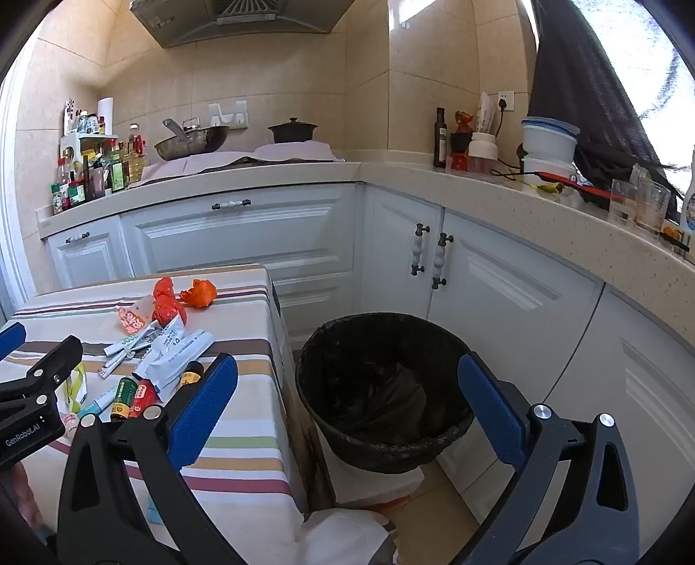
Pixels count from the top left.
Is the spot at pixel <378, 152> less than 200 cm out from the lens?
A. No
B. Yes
B. Yes
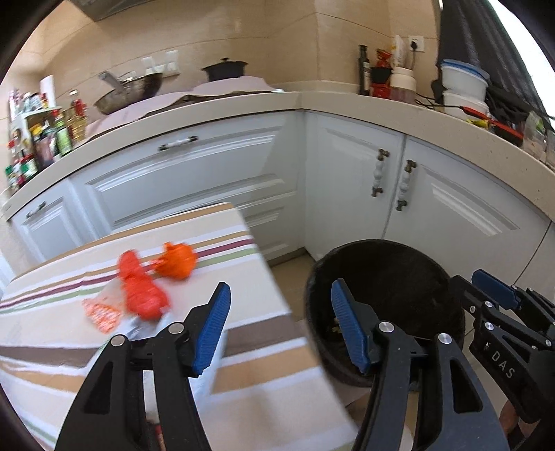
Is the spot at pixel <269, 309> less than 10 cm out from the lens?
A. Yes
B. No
B. No
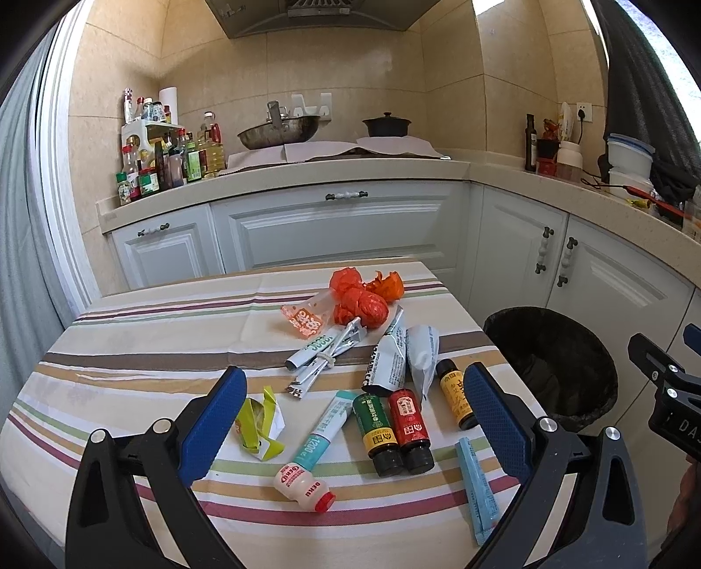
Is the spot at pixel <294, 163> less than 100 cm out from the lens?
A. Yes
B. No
A. Yes
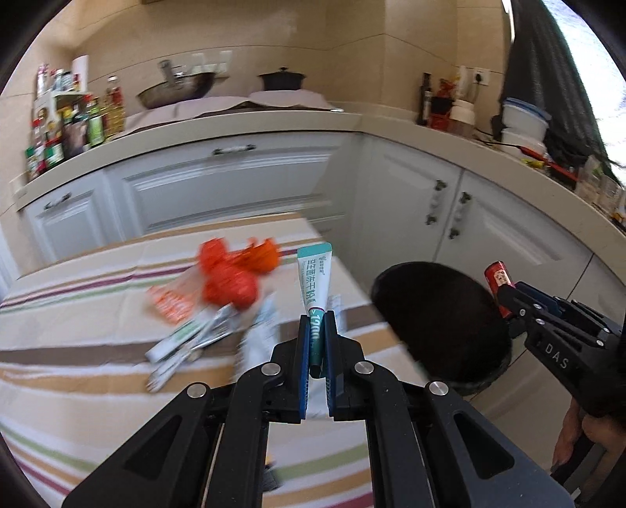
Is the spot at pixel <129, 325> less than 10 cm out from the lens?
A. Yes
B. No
B. No
